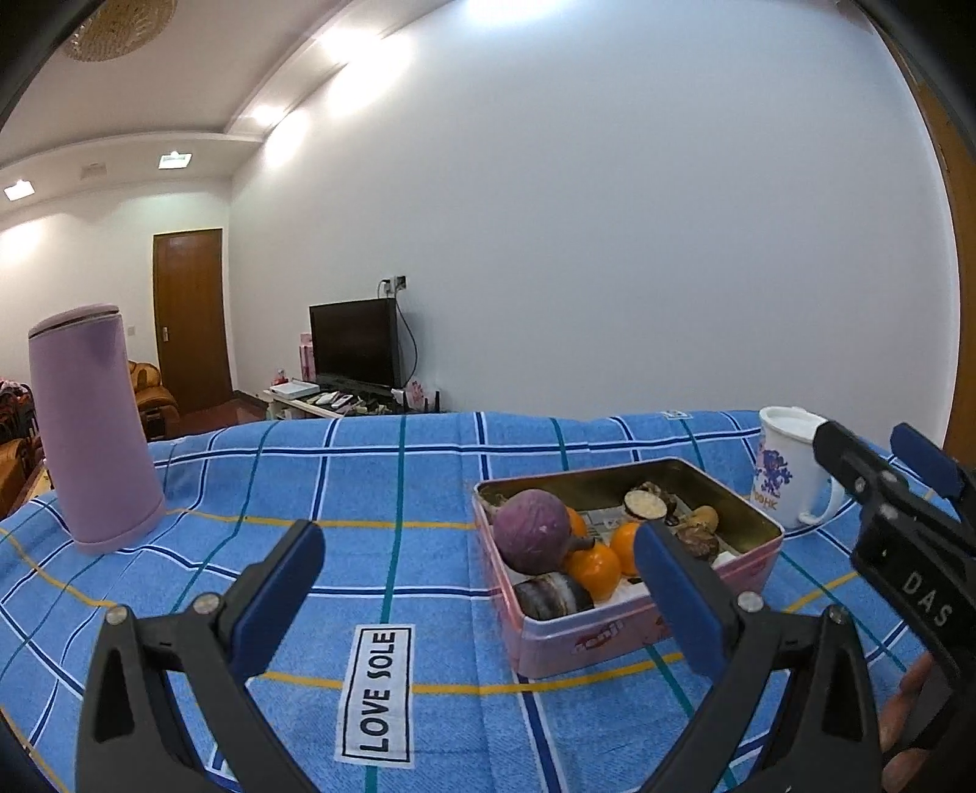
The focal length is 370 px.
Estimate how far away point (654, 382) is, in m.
1.193
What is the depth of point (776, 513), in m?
0.260
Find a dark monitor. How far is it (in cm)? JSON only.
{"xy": [354, 337], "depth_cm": 187.8}
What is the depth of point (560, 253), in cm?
128.2
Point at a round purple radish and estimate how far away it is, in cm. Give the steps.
Position in the image: (530, 527)
Edges: (504, 562), (565, 510)
Size in pixels = √((565 - 504)² + (562 - 510)²) = 80 px
Physical size ≈ 4.6 cm
Distance = focal length · physical size / size in pixels = 370 · 4.6 / 80 = 21.3 cm
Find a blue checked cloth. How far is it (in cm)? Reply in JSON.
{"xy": [388, 485], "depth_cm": 33.1}
